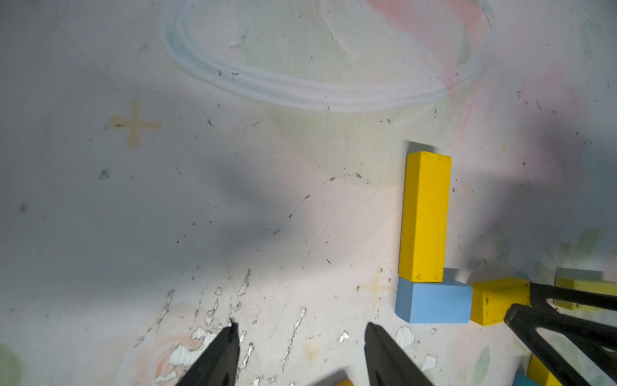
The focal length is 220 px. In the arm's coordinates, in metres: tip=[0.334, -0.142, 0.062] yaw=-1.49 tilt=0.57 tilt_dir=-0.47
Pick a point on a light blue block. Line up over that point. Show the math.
Light blue block: pixel (429, 303)
Where the gripper would land: (278, 287)
Offset right in the image ≈ 0.109 m
Offset up in the image ≈ -0.018 m
Image right, in the arm's axes = (cos(yaw), sin(yaw)) = (cos(-1.49), sin(-1.49)) = (0.081, -0.997)
Image up, in the arm's axes = (-sin(yaw), cos(yaw)) = (0.997, 0.081)
Move = offset right × image right + offset up × image up = 0.109 × (0.081, -0.997) + (-0.018) × (0.997, 0.081) = (-0.009, -0.110) m
Goal = tip + move = (0.334, -0.142) + (-0.009, -0.110) = (0.325, -0.252) m
Length of the move = √((-0.009)² + (-0.110)²) = 0.110 m
Lined up already (within 0.02 m)? 0.110 ≥ 0.02, so no
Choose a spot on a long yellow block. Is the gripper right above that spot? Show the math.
Long yellow block: pixel (427, 174)
Where the gripper would land: (278, 287)
Offset right in the image ≈ 0.107 m
Offset up in the image ≈ 0.071 m
Image right, in the arm's axes = (cos(yaw), sin(yaw)) = (cos(-1.49), sin(-1.49)) = (0.081, -0.997)
Image up, in the arm's axes = (-sin(yaw), cos(yaw)) = (0.997, 0.081)
Move = offset right × image right + offset up × image up = 0.107 × (0.081, -0.997) + 0.071 × (0.997, 0.081) = (0.079, -0.101) m
Goal = tip + move = (0.334, -0.142) + (0.079, -0.101) = (0.413, -0.243) m
Length of the move = √(0.079² + (-0.101)²) = 0.128 m
Lined up (within 0.02 m)? 0.128 ≥ 0.02, so no
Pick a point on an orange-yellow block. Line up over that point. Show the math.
Orange-yellow block: pixel (538, 373)
Where the gripper would land: (278, 287)
Offset right in the image ≈ 0.253 m
Offset up in the image ≈ -0.103 m
Image right, in the arm's axes = (cos(yaw), sin(yaw)) = (cos(-1.49), sin(-1.49)) = (0.081, -0.997)
Image up, in the arm's axes = (-sin(yaw), cos(yaw)) = (0.997, 0.081)
Move = offset right × image right + offset up × image up = 0.253 × (0.081, -0.997) + (-0.103) × (0.997, 0.081) = (-0.082, -0.261) m
Goal = tip + move = (0.334, -0.142) + (-0.082, -0.261) = (0.252, -0.403) m
Length of the move = √((-0.082)² + (-0.261)²) = 0.274 m
Lined up already (within 0.02 m)? 0.274 ≥ 0.02, so no
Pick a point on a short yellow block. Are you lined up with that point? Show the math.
Short yellow block: pixel (498, 294)
Where the gripper would land: (278, 287)
Offset right in the image ≈ 0.180 m
Offset up in the image ≈ -0.020 m
Image right, in the arm's axes = (cos(yaw), sin(yaw)) = (cos(-1.49), sin(-1.49)) = (0.081, -0.997)
Image up, in the arm's axes = (-sin(yaw), cos(yaw)) = (0.997, 0.081)
Move = offset right × image right + offset up × image up = 0.180 × (0.081, -0.997) + (-0.020) × (0.997, 0.081) = (-0.005, -0.181) m
Goal = tip + move = (0.334, -0.142) + (-0.005, -0.181) = (0.329, -0.323) m
Length of the move = √((-0.005)² + (-0.181)²) = 0.181 m
Lined up (within 0.02 m)? 0.181 ≥ 0.02, so no
